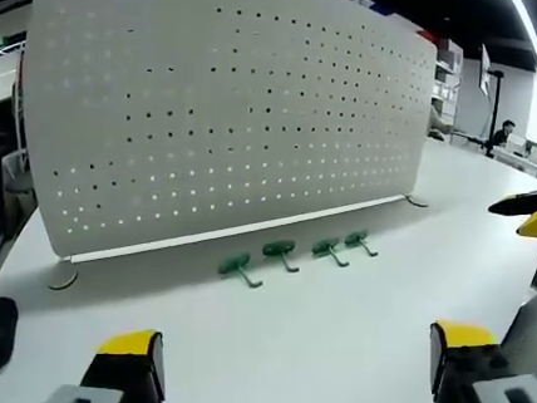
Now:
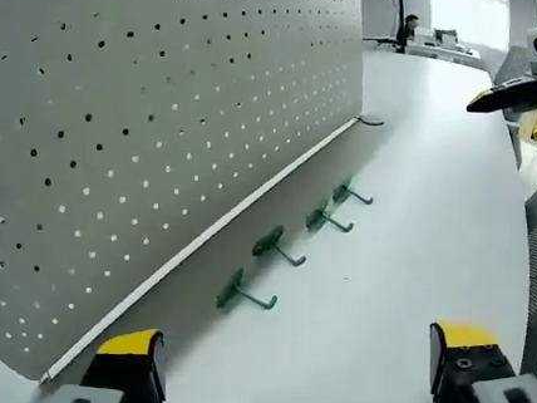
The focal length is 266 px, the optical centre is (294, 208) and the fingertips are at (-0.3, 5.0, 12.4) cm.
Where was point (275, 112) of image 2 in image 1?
[326, 162]
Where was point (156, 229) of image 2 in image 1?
[187, 207]
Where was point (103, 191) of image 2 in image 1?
[162, 164]
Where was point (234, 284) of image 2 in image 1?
[238, 263]
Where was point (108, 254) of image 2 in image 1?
[148, 206]
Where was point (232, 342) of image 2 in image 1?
[215, 296]
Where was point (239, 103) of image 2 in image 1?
[297, 145]
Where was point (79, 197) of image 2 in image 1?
[144, 160]
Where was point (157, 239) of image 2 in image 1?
[185, 215]
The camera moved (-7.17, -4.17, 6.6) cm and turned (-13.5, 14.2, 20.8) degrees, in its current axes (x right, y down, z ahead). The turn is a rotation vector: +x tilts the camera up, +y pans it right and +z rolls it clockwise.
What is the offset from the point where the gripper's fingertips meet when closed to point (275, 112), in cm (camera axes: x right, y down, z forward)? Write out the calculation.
Same point in image 1: (326, 162)
Lens distortion: small
Corrected for the turn = (326, 162) rotated by (13.5, -14.2, -20.8) degrees = (229, 97)
Parallax in x = 229 - 275 = -46 px
Pixels from centre = 229 - 294 = -65 px
Depth = (focal length · move right - pixels from centre · move ahead) / parallax = (266 · (-7.17) - (-65) · 6.6) / (-46) = (-1907.22 - (-429)) / (-46) = -1478.22 / (-46) = 32.1 cm
Right of the camera ≈ -2.4 cm
Down from the camera ≈ -12.3 cm
From the fingertips = (right, down, depth) - fingertips = (-2.4, -12.3, 32.1) - (-0.3, 5.0, 12.4) = (-2.1, -17.3, 19.7) cm
Between the fingers? no
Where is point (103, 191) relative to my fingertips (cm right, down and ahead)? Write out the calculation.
Same point in image 1: (162, 164)
Lens distortion: too large to triangulate
Estimated depth ≈ 17.8 cm
Right of the camera ≈ -15.8 cm
Down from the camera ≈ -1.4 cm
From the fingertips = (right, down, depth) - fingertips = (-15.8, -1.4, 17.8) - (-0.3, 5.0, 12.4) = (-15.5, -6.4, 5.4) cm
Between the fingers? no
